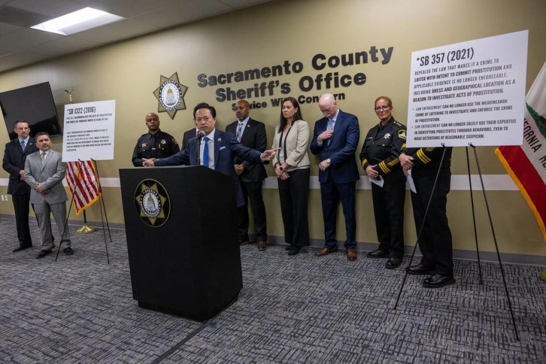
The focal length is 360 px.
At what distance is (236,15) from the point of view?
463 cm

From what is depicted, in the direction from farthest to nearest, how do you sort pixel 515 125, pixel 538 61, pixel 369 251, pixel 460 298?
pixel 369 251 > pixel 538 61 > pixel 460 298 > pixel 515 125

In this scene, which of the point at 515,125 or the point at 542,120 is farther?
the point at 542,120

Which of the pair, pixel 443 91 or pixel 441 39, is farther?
pixel 441 39

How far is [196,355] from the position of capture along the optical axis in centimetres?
218

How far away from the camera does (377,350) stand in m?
2.13

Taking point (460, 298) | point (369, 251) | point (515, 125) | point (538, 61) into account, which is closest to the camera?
point (515, 125)

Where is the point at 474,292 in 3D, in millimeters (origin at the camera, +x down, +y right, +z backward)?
(862, 1572, -2830)

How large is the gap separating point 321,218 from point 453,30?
2.40 metres

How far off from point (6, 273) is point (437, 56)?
15.6 ft

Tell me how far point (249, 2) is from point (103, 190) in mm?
4038

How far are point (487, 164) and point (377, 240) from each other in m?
1.35

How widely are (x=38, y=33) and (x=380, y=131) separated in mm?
4873

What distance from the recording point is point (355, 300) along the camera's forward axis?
283 cm

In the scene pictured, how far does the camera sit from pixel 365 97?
3.97 metres

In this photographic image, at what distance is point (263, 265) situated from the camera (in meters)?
3.81

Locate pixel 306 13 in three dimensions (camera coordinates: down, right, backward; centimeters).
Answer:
(-194, 39, -417)

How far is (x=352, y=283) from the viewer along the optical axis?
3.17 meters

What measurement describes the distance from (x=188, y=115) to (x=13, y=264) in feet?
9.38

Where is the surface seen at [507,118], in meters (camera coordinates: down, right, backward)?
(-0.40, 1.46, -2.26)

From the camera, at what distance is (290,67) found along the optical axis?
436 centimetres

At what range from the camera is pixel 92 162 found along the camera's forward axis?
565 cm

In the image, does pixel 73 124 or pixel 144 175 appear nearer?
pixel 144 175
